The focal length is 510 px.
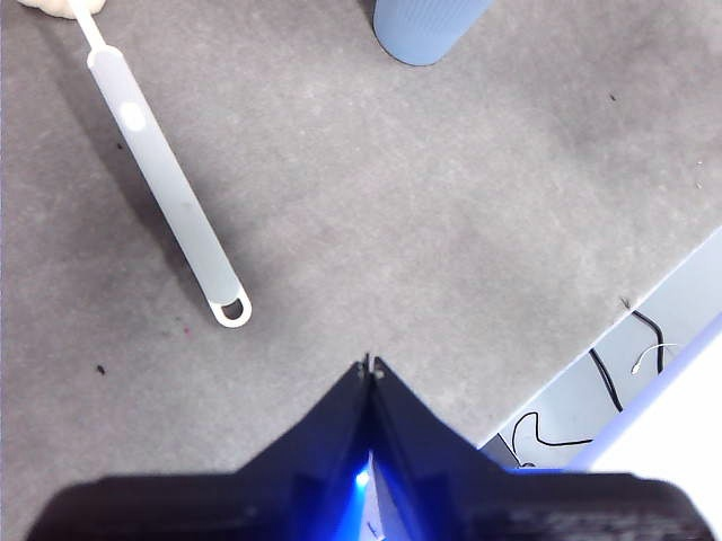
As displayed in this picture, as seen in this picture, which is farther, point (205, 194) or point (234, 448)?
point (205, 194)

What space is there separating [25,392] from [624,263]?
36.4 centimetres

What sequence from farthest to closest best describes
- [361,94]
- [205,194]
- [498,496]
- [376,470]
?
[361,94]
[205,194]
[376,470]
[498,496]

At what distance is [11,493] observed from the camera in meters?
0.230

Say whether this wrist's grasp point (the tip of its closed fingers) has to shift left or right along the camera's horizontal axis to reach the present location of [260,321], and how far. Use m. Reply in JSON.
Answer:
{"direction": "left", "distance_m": 0.060}

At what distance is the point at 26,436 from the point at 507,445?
2.915 feet

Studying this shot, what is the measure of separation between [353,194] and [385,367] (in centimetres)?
20.5

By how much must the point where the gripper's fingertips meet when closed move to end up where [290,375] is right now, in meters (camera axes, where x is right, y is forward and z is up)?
(-0.043, 0.145, -0.030)

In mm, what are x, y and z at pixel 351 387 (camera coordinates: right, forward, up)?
(-4, 111, -25)

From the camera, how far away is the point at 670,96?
41.3 cm

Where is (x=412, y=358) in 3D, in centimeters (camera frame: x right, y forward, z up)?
(2.5, 29.8, -5.1)

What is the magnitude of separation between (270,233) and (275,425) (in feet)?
0.349

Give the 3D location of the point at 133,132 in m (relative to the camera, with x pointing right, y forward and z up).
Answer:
(-0.123, 0.270, 0.073)

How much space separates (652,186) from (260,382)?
315 mm

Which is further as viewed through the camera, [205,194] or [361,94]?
[361,94]

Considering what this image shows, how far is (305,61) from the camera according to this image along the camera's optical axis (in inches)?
13.09

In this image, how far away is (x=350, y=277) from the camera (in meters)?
0.301

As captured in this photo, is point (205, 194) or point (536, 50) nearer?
point (205, 194)

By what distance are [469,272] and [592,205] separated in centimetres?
11.2

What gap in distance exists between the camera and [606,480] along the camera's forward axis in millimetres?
56

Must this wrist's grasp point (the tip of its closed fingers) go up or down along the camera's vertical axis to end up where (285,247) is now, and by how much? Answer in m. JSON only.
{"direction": "up", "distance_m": 0.041}

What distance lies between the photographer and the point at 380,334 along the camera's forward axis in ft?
0.974

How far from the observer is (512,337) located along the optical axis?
0.319 metres

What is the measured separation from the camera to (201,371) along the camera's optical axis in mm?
266

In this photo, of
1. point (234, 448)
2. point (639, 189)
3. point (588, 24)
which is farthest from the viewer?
point (588, 24)

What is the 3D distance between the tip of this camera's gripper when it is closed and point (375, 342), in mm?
163

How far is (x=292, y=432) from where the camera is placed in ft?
0.302
